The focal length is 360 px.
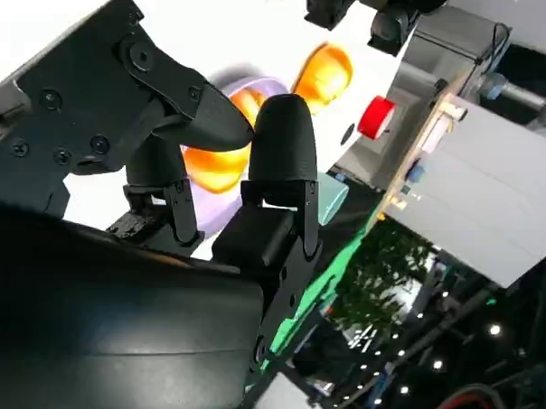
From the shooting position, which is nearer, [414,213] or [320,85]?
[320,85]

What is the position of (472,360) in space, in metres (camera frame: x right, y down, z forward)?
(2.745, 2.159, 4.846)

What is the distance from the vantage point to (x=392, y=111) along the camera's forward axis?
82.7 centimetres

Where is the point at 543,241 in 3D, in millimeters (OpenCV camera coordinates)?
(1780, 244, 2316)

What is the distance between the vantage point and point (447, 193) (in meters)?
2.48

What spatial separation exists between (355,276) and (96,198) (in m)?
4.35

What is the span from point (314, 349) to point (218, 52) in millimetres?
3486

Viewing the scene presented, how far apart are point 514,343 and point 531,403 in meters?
1.01

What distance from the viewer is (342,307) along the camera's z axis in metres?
4.55

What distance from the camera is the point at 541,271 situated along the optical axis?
13.456 feet

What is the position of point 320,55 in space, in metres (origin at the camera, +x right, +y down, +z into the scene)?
(0.056, -0.177, 0.418)

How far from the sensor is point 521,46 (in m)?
2.61

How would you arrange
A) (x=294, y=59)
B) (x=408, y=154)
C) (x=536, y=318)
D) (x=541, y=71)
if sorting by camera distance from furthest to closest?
(x=536, y=318), (x=541, y=71), (x=408, y=154), (x=294, y=59)

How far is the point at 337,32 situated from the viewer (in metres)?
0.44

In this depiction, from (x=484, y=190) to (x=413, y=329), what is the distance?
3.50 meters

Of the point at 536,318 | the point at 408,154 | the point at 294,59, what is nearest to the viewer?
the point at 294,59

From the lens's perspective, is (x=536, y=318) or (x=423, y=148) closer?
(x=423, y=148)

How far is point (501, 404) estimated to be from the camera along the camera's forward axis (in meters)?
4.01

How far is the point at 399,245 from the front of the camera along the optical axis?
4087mm

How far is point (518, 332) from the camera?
14.227 feet

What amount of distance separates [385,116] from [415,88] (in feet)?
5.38

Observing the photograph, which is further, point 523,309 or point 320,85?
point 523,309

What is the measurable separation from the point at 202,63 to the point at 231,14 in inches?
1.66
